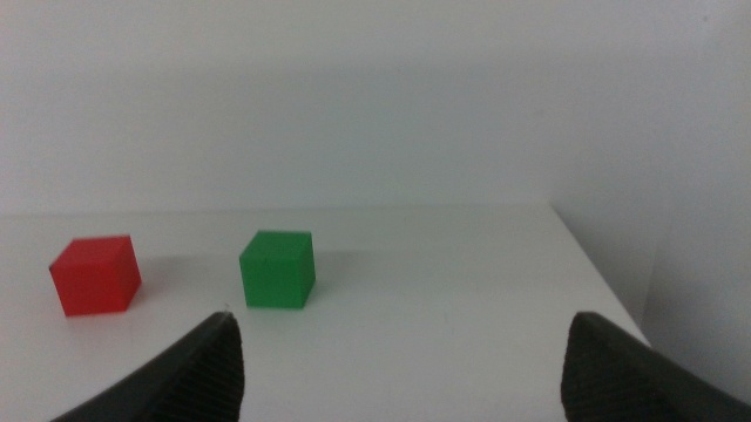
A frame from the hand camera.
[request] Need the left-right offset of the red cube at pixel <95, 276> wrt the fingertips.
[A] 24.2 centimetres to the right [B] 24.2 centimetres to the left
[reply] B
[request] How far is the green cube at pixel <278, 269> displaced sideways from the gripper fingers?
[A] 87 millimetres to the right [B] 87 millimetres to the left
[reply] B
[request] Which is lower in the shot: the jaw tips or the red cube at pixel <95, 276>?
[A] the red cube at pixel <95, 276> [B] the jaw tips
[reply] B
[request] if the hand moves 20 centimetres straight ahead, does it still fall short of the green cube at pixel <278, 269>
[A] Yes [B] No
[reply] A
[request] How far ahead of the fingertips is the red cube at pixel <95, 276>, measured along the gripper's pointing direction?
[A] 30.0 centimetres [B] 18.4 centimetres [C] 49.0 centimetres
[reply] A
